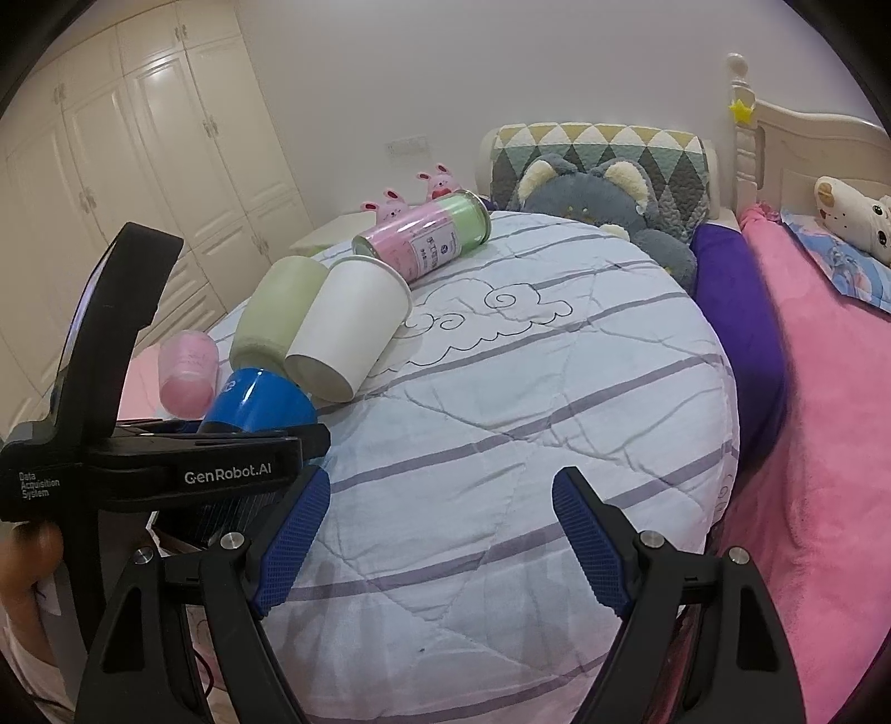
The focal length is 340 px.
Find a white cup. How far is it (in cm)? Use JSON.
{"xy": [363, 300], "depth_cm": 21.7}
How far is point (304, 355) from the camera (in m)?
0.19
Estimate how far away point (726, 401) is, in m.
0.15
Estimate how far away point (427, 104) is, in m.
1.02
